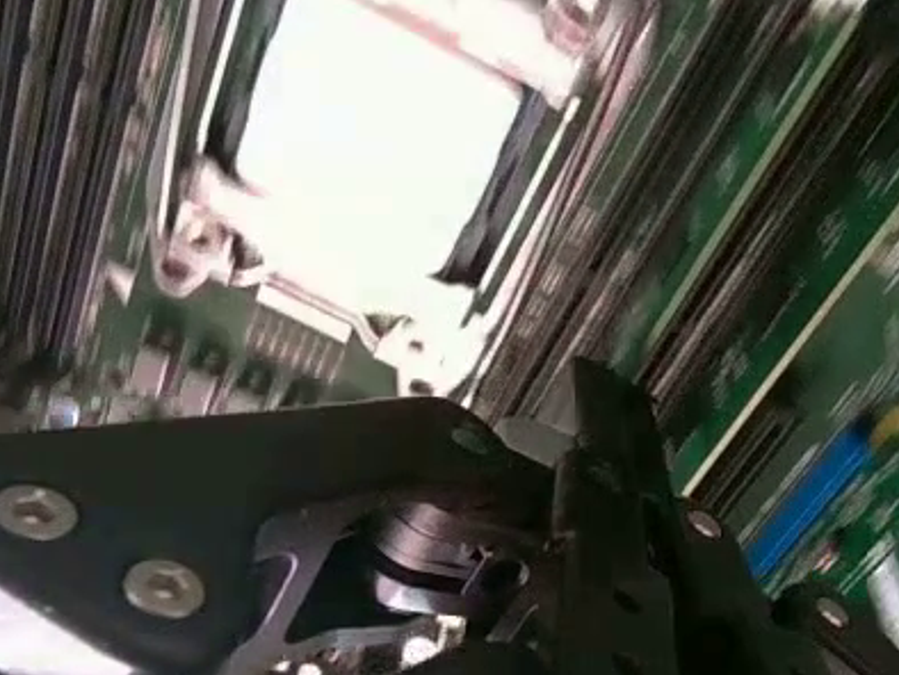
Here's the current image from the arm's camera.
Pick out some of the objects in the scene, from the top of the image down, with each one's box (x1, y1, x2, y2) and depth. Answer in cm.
- green ram module: [614, 9, 862, 372]; 15.8 cm
- black memory slot: [691, 392, 801, 520]; 18.5 cm
- blue expansion slot: [746, 422, 874, 579]; 18.9 cm

